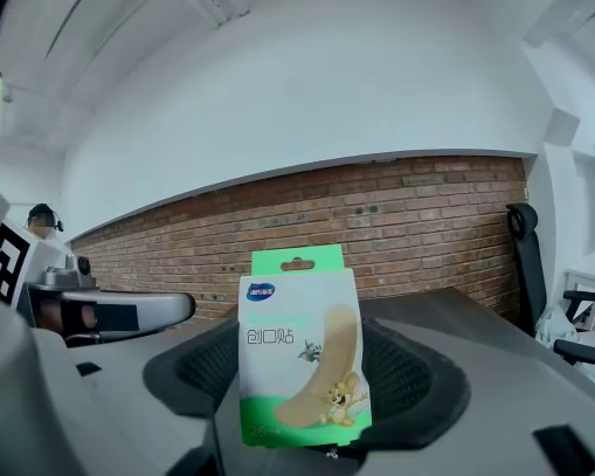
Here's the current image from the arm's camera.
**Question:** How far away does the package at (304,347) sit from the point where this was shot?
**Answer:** 8.3 cm

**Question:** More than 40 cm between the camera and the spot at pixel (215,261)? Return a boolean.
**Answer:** true

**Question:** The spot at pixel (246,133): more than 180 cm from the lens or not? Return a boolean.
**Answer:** false

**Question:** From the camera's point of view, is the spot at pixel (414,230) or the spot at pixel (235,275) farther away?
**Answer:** the spot at pixel (235,275)

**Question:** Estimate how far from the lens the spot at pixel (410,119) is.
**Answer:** 58.7 cm

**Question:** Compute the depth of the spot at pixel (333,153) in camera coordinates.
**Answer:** 68.2 cm

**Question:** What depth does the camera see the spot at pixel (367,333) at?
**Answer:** 8.2 cm

